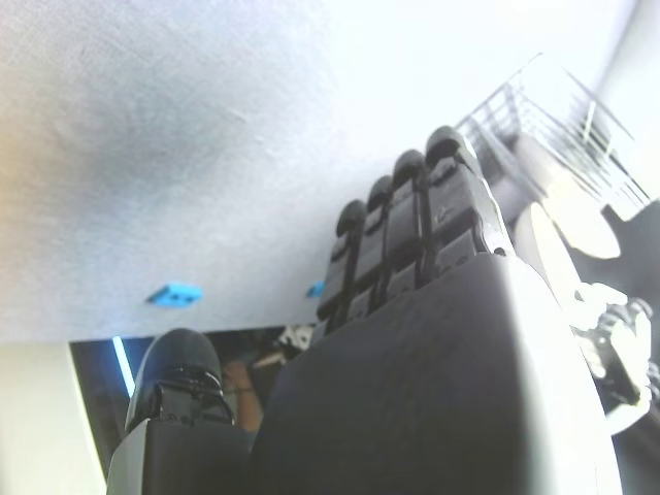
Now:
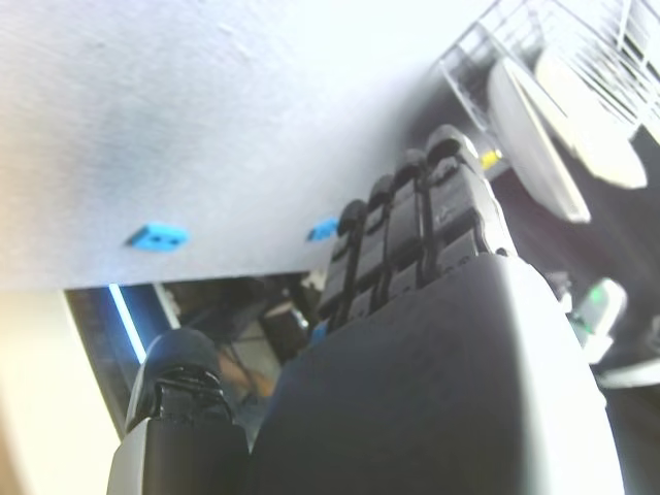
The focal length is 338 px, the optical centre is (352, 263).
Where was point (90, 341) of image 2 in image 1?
[88, 390]
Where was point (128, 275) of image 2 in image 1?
[142, 329]
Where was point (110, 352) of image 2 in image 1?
[107, 401]
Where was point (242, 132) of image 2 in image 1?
[263, 211]
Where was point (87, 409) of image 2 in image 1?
[79, 461]
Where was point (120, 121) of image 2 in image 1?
[166, 205]
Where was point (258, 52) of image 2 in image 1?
[284, 155]
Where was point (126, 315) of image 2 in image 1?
[125, 364]
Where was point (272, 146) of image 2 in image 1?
[286, 221]
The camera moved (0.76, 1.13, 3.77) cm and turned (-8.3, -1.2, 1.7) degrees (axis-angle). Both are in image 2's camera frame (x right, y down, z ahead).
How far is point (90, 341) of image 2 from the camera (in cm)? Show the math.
Same point in image 1: (88, 390)
Lens distortion: small
Without the rotation = (88, 390) rotated by (8.3, 1.2, -1.7) degrees = (113, 342)
Shift in x = 113 − 90 = 23 px
Pixels from centre = 113 − 352 = -239 px
Depth = (focal length × move right − pixels from centre × move ahead) / shift = (338 × 0.76 − (-239) × 3.77) / 23 = (256.88 − (-901.03)) / 23 = 1157.91 / 23 = 50.3 cm
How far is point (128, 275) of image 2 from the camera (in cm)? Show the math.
Same point in image 1: (142, 329)
Lens distortion: small
Without the rotation = (142, 329) rotated by (8.3, 1.2, -1.7) degrees = (157, 285)
Shift in x = 157 − 128 = 29 px
Pixels from centre = 157 − 352 = -195 px
Depth = (focal length × move right − pixels from centre × move ahead) / shift = (338 × 0.76 − (-195) × 3.77) / 29 = (256.88 − (-735.15)) / 29 = 992.03 / 29 = 34.2 cm
